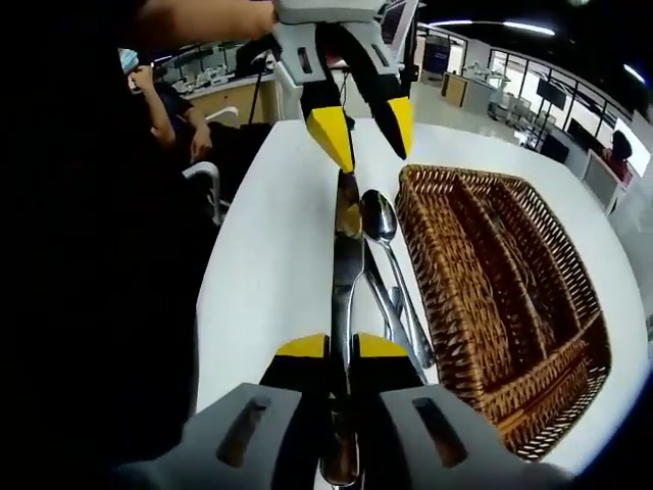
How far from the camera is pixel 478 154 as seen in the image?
0.393 m

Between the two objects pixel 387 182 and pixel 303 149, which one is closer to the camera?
pixel 387 182

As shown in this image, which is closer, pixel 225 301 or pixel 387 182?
pixel 225 301

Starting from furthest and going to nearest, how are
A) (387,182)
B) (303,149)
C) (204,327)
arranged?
(303,149) > (387,182) > (204,327)

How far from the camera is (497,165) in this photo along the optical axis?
1.210 ft

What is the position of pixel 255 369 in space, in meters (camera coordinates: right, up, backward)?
(-0.066, -0.105, -0.142)

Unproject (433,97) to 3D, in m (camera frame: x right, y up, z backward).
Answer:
(2.265, 3.344, -3.910)

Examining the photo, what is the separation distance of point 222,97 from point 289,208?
6.424 ft

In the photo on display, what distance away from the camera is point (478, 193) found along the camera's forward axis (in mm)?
278

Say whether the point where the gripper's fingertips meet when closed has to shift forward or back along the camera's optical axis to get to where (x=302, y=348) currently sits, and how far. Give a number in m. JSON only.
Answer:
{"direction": "back", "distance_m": 0.036}

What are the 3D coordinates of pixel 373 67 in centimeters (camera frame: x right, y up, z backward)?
(2.9, 13.3, -12.7)

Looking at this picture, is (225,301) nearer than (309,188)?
Yes

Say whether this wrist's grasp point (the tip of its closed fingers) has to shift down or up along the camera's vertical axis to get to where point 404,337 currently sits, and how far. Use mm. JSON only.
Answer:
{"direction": "down", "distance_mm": 28}

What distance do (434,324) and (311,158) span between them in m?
0.309

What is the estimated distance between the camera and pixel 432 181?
0.261m

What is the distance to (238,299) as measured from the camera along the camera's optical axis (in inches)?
7.35

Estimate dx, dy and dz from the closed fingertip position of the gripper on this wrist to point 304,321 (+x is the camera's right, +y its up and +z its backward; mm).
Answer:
(-39, -16, -48)

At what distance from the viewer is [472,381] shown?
0.326 ft

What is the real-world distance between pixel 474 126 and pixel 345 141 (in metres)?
4.243

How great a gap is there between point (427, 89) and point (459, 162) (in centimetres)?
610.2

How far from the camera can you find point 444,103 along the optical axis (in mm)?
3665

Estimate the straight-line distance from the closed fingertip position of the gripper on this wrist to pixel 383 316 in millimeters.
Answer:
61

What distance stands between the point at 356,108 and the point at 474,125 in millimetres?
2248

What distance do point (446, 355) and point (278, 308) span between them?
0.151 meters

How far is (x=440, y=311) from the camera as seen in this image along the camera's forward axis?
0.157 meters

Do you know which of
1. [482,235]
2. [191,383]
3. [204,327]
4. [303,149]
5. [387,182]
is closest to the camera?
[191,383]

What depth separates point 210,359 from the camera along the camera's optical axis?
143 mm
